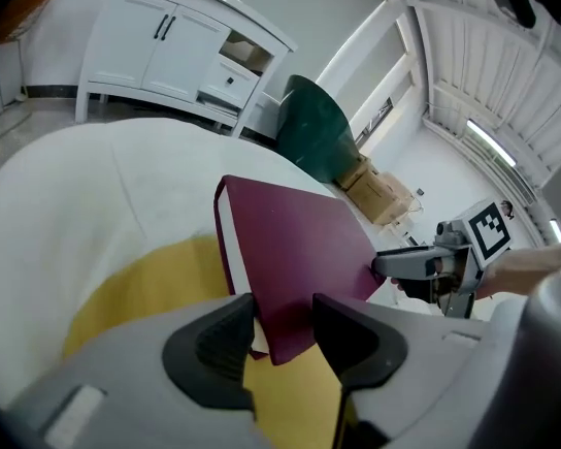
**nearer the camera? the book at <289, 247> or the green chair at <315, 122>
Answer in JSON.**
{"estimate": "book"}

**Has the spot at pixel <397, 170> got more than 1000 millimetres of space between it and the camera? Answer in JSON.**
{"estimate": true}

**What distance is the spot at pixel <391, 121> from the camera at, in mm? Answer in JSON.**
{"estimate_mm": 2202}

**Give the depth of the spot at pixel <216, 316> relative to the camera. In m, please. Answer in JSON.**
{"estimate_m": 0.066}

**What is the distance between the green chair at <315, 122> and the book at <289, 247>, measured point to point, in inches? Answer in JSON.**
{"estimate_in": 47.0}

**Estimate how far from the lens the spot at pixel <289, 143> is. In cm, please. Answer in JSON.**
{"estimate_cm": 120.5}

